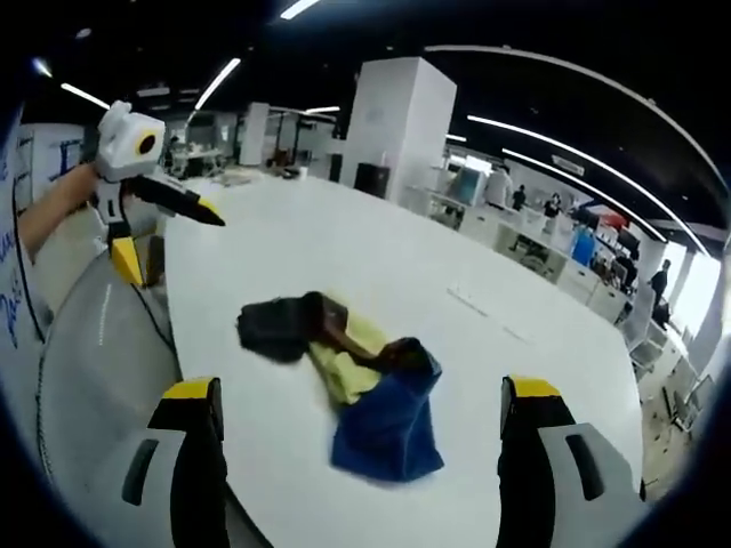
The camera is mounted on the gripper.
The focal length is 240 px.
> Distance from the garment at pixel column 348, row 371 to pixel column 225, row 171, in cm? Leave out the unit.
151.6
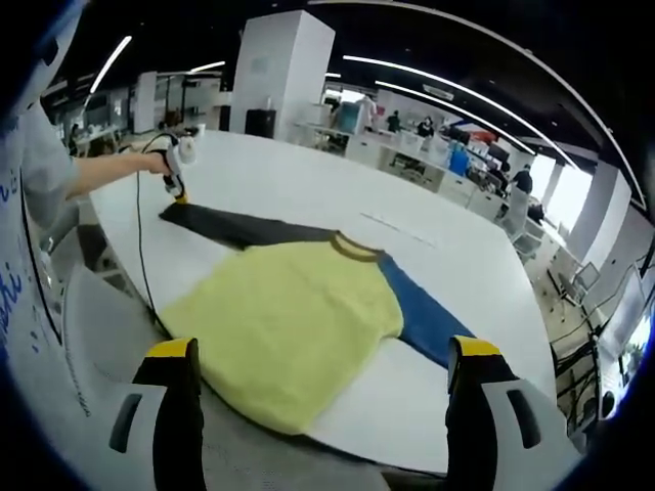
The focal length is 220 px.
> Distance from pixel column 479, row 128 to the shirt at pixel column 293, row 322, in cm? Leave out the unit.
709.1
